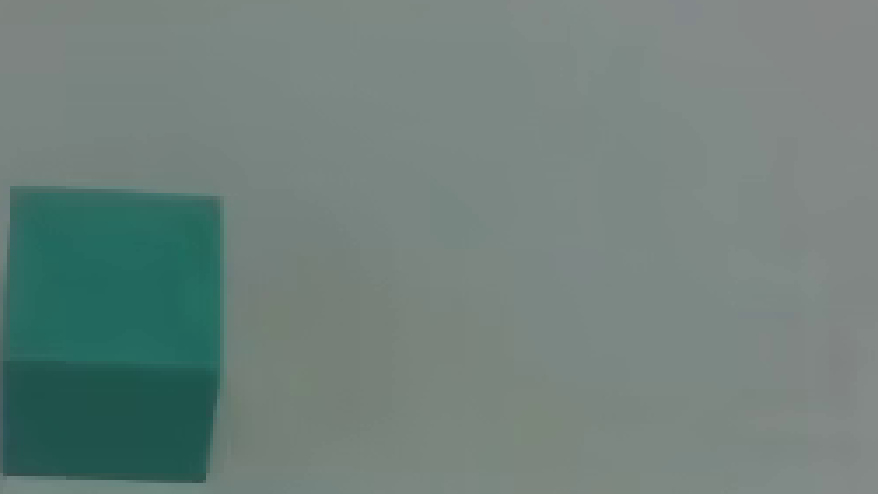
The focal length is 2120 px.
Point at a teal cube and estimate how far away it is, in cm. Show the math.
Position in the image: (117, 268)
Edge pixels: (106, 479), (119, 195)
Apparent span = √((119 − 106)² + (479 − 195)²) = 284 px
Real span ≈ 5.3 cm
Distance from the camera = focal length × real span / apparent span = 2120 × 5.3 / 284 = 39.6 cm
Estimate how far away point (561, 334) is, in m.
0.428
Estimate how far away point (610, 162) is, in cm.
45.7
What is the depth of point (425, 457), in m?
0.409
